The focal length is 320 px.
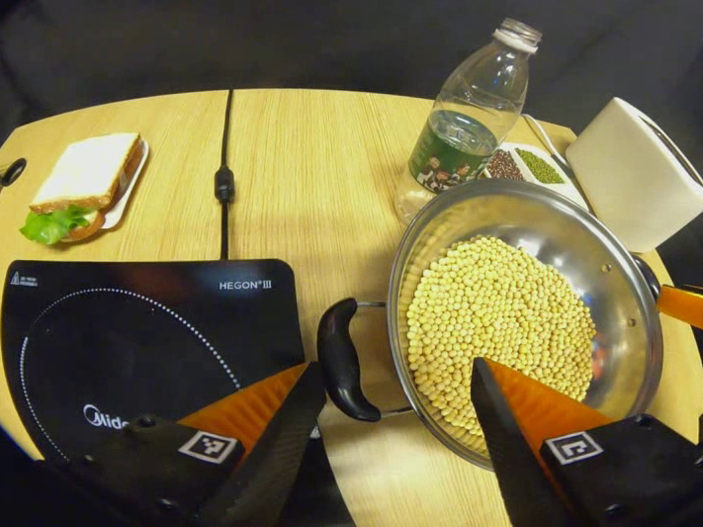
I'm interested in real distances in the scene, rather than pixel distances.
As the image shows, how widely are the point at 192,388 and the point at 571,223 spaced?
33.1cm

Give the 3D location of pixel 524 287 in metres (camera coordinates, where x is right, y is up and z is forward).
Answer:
(0.152, -0.028, 0.247)

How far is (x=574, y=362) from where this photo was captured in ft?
0.71

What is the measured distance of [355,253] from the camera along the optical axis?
0.27 meters

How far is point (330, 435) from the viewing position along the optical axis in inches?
7.58

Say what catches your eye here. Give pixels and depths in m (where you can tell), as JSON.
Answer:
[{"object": "plastic bottle", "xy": [472, 119], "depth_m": 0.174}, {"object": "pot", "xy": [525, 316], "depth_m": 0.235}, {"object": "wooden counter", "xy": [313, 157], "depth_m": 0.318}, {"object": "sandwich", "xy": [86, 183]}, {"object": "cable", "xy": [222, 168]}, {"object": "black cooktop", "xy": [145, 335], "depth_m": 0.170}]

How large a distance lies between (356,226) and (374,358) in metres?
0.13

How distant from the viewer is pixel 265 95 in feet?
1.20

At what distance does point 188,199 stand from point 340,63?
0.30 meters

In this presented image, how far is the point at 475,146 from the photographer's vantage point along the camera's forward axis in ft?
0.62

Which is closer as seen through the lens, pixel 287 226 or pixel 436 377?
pixel 436 377

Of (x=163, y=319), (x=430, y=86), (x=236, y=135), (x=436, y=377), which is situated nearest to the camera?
(x=163, y=319)

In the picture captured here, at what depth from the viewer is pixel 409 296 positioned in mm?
228

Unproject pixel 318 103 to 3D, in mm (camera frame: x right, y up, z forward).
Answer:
(-51, 242, 371)

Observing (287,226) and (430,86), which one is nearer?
(287,226)

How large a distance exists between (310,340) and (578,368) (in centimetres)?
23.4

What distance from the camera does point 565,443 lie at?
0.207ft

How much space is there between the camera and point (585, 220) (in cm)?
22.4
